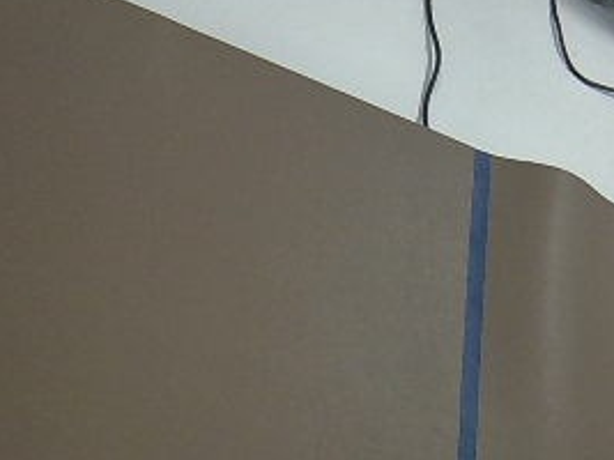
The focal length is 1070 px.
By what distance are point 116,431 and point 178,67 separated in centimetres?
18.9

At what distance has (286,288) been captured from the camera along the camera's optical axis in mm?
509

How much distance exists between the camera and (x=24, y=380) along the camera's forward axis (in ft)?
1.427

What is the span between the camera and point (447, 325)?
1.776 ft

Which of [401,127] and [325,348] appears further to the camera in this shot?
[401,127]

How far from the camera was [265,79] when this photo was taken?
55.9 centimetres

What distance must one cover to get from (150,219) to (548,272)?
0.740 feet

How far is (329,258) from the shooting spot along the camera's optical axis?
1.730 ft

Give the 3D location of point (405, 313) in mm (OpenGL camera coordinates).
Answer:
(49, -42, -533)

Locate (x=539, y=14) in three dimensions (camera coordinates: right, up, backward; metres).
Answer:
(0.180, 0.165, -0.845)

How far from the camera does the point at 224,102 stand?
1.774 feet

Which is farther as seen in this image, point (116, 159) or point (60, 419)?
point (116, 159)

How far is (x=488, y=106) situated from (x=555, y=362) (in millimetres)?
267

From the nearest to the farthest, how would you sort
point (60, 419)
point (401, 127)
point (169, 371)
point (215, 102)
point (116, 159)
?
point (60, 419) → point (169, 371) → point (116, 159) → point (215, 102) → point (401, 127)

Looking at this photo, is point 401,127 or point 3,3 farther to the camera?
point 401,127

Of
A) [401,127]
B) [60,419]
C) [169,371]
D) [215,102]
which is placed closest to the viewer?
[60,419]

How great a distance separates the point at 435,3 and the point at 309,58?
0.130m

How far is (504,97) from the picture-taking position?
0.789 meters

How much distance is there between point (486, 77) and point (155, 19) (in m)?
0.319

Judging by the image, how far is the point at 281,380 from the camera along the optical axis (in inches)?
19.13

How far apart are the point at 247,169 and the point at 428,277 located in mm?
108

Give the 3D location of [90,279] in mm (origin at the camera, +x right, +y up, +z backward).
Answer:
(-93, -22, -468)

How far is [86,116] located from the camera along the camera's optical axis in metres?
0.503
